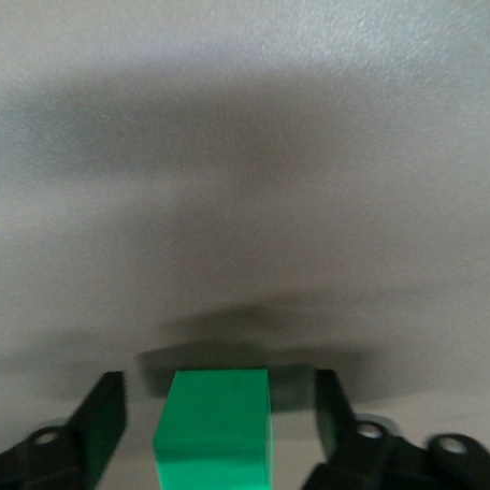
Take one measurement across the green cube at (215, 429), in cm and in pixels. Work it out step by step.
Real size ≈ 3.6 cm
Edge pixels: (157, 429), (270, 429)
Size in the image = 270 − 157 = 113 px
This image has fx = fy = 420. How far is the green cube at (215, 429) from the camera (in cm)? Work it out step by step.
Depth = focal length × real size / size in the image = 420 × 3.6 / 113 = 13.4 cm
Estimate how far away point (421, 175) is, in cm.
13.0
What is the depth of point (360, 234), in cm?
13.8
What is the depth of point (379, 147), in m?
0.13
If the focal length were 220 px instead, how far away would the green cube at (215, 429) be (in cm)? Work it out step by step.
Depth = focal length × real size / size in the image = 220 × 3.6 / 113 = 7.0 cm
